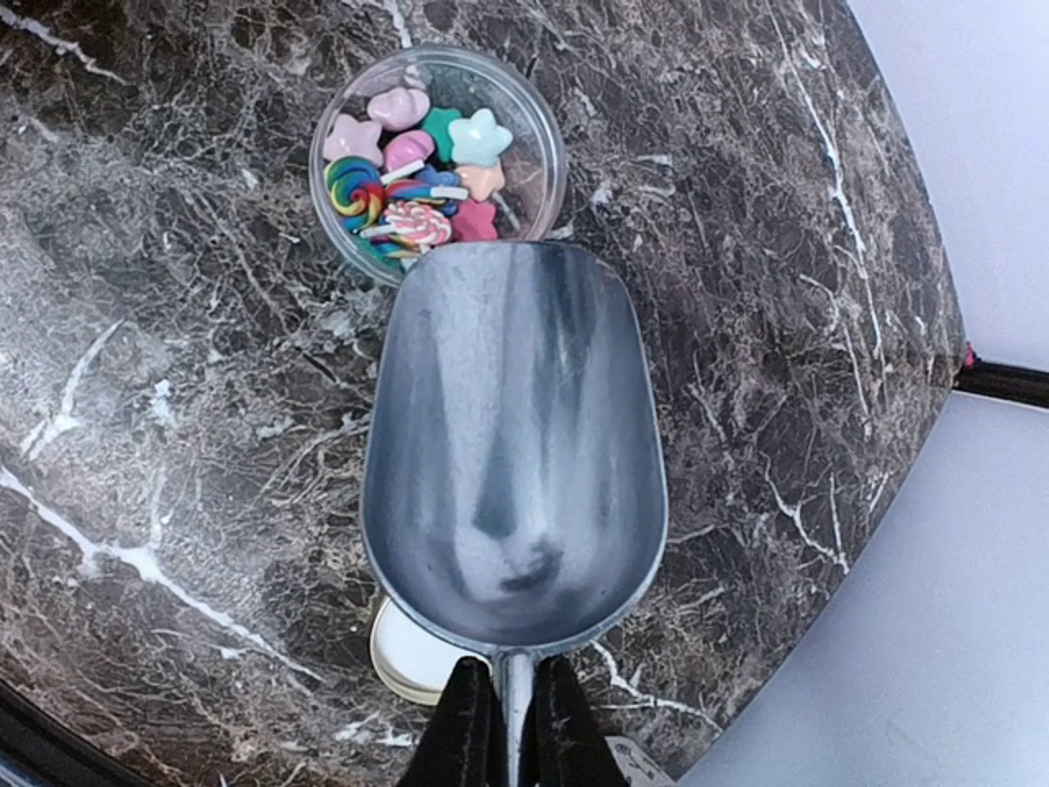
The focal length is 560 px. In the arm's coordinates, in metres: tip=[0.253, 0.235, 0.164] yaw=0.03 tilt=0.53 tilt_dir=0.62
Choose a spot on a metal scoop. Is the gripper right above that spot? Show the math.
Metal scoop: pixel (512, 445)
Going straight down, the gripper lands at: (354, 467)
Gap right in the image ≈ 0.009 m
Gap up in the image ≈ 0.039 m
Image right, in the arm's axes = (cos(yaw), sin(yaw)) = (cos(0.03), sin(0.03)) = (1.000, 0.030)
Image up, in the arm's axes = (-sin(yaw), cos(yaw)) = (-0.030, 1.000)
Move = gap right × image right + gap up × image up = 0.009 × (1.000, 0.030) + 0.039 × (-0.030, 1.000) = (0.008, 0.039) m
Goal = tip + move = (0.253, 0.235) + (0.008, 0.039) = (0.261, 0.274) m
Distance to move = √(0.008² + 0.039²) = 0.040 m
Lined up (within 0.02 m)? 0.040 ≥ 0.02, so no
